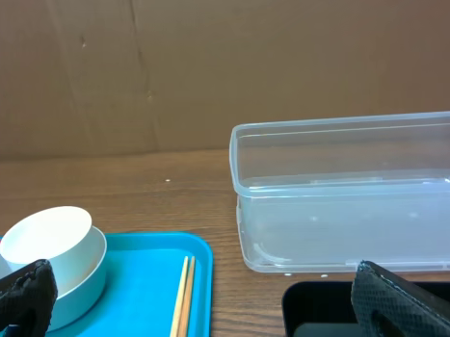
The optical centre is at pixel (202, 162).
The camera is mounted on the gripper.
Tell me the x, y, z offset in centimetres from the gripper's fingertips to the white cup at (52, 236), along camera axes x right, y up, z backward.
(-13.8, -3.3, -19.2)
